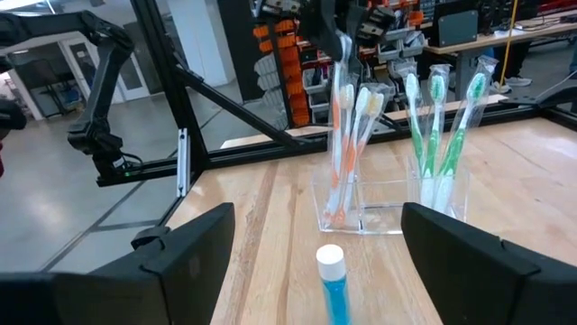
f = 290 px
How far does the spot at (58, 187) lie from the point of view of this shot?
3.15 m, roughly.

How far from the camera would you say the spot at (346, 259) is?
Around 0.34 m.

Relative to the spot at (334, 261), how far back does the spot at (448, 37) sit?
Looks like 1.60 m.

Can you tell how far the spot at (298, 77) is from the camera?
Estimated at 2.42 m.

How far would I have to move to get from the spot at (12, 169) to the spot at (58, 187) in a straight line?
That's roughly 1.63 m.

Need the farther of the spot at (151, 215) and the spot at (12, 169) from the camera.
Looks like the spot at (12, 169).

